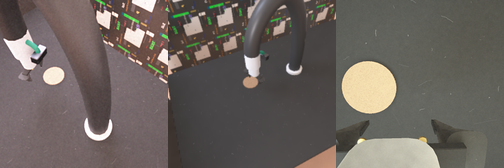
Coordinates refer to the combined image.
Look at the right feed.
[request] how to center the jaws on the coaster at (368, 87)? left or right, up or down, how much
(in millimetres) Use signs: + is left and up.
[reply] [57, 22]
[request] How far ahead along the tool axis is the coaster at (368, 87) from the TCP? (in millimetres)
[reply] 77
